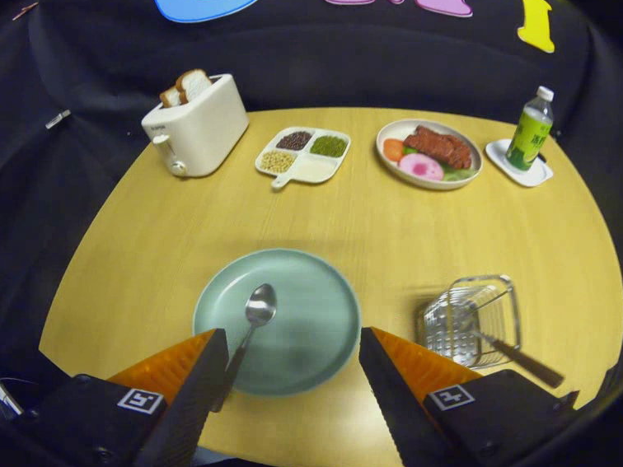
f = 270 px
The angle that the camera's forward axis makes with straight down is 34 degrees.
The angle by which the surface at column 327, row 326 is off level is 3 degrees.
